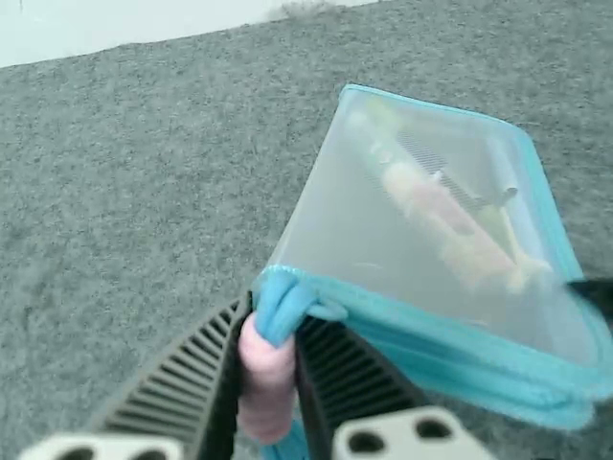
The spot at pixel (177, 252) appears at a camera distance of 25.5 cm.
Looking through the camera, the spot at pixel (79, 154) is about 31.0 cm away.
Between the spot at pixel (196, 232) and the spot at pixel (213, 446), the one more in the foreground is the spot at pixel (213, 446).
